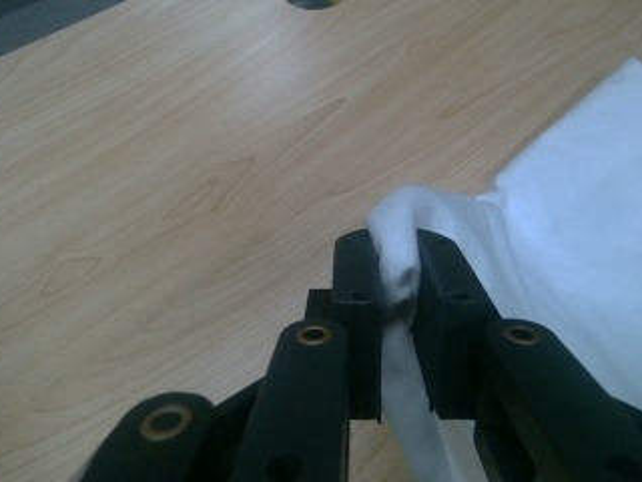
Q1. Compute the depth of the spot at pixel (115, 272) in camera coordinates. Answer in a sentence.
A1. The depth of the spot at pixel (115, 272) is 22.9cm.

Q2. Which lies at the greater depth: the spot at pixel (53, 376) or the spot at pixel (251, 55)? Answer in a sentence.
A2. Of the spot at pixel (53, 376) and the spot at pixel (251, 55), the camera is farther from the spot at pixel (251, 55).

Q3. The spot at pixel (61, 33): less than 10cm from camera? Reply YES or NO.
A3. NO.

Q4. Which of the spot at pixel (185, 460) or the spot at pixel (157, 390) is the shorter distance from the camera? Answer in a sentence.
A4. In the comparison between the spot at pixel (185, 460) and the spot at pixel (157, 390), the closer to the camera is the spot at pixel (185, 460).

